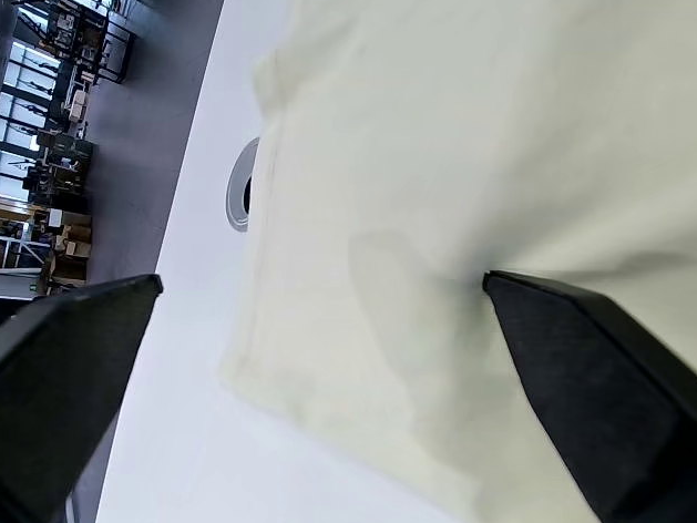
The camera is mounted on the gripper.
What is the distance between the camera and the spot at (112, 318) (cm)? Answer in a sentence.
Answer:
The spot at (112, 318) sits 8 centimetres from the camera.
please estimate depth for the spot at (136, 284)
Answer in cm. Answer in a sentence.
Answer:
The depth of the spot at (136, 284) is 9 centimetres.
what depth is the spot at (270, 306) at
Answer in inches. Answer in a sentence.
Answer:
From the lens, the spot at (270, 306) is about 8 inches away.
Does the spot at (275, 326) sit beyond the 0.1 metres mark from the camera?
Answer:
yes
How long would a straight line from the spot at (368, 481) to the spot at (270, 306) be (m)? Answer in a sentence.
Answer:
A straight line from the spot at (368, 481) to the spot at (270, 306) would be 0.11 metres long.
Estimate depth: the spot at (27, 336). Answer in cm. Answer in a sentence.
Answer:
The spot at (27, 336) has a depth from the camera of 5 centimetres.
